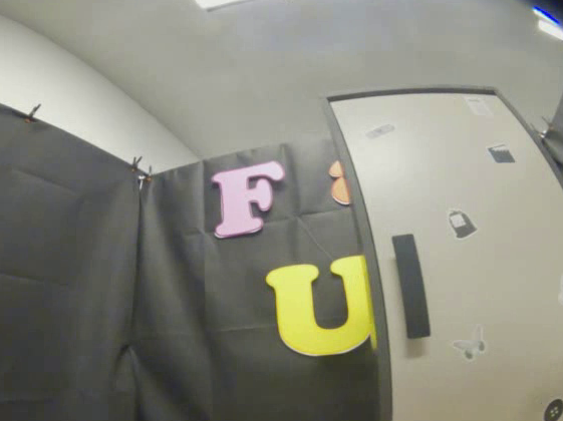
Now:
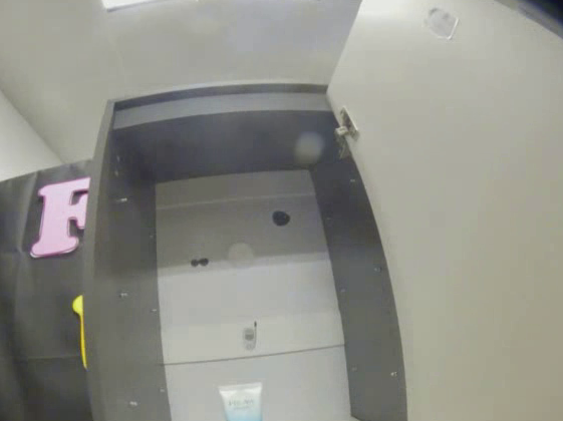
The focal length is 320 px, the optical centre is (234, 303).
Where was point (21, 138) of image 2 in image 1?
[161, 136]
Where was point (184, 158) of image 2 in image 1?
hidden
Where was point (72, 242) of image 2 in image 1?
[257, 222]
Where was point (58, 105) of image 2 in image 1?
[187, 101]
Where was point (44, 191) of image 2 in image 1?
[218, 178]
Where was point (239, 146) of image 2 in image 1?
hidden
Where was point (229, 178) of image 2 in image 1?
hidden
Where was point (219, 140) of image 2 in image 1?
hidden
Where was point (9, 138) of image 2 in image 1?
[150, 136]
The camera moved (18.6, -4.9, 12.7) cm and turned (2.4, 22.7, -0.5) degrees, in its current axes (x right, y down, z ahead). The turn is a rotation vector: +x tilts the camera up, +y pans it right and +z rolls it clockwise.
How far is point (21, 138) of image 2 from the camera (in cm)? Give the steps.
Match in image 1: (161, 136)
Lens distortion: too large to triangulate
Estimated depth ≈ 174.5 cm
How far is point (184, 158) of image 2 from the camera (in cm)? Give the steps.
Match in image 1: hidden, so can't triangulate
Estimated depth ≈ 60.8 cm
